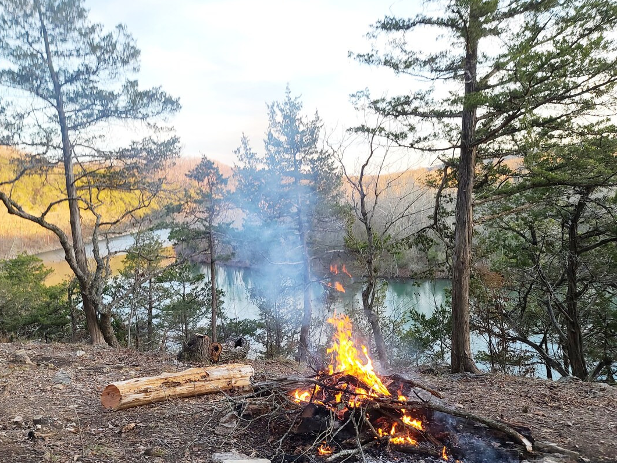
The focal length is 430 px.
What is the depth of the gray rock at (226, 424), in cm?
442.2
